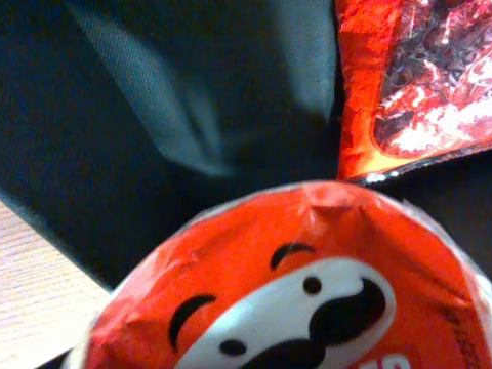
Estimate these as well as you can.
1. find the forward offset of the bag @ column 464, row 81 from the fingertips along the approach axis
About 34 millimeters, forward only.
2. For alignment with the bag @ column 464, row 81, is a left correction of the hand required? (yes/no)
No.
